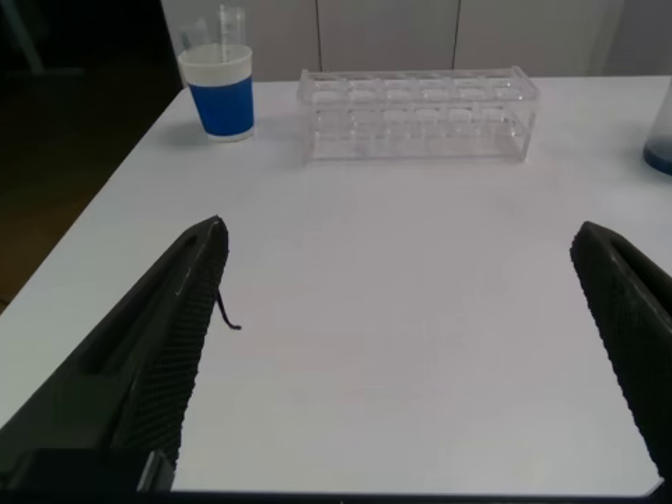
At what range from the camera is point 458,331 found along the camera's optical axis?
30.7cm

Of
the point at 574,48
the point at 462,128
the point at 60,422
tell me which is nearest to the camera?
the point at 60,422

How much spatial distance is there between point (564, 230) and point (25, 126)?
2729 mm

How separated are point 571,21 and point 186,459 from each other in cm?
120.8

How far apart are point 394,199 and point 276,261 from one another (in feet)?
0.429

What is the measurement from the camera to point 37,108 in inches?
99.86

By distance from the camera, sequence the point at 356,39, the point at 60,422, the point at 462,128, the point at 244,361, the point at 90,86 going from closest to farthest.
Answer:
the point at 60,422, the point at 244,361, the point at 462,128, the point at 356,39, the point at 90,86

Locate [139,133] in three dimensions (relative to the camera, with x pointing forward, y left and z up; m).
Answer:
(2.256, 0.961, 0.581)

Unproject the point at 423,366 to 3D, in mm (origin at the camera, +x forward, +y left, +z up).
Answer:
(288, -57, -73)

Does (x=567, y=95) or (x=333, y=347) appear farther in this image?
(x=567, y=95)

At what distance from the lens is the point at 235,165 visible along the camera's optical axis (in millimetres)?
488

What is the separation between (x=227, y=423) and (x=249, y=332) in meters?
0.066

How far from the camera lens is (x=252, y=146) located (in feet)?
1.706

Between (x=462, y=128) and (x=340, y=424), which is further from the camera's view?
(x=462, y=128)

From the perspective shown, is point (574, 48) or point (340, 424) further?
point (574, 48)

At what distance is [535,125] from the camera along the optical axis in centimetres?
53.2

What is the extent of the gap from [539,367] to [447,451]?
85 millimetres

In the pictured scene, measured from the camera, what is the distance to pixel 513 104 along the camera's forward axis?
43.8cm

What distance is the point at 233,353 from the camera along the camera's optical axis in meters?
0.305

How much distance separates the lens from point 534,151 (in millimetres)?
485

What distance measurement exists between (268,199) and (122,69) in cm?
304.3

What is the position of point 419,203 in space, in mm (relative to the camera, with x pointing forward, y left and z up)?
(421, -79, 45)

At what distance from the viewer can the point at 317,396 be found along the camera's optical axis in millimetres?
277
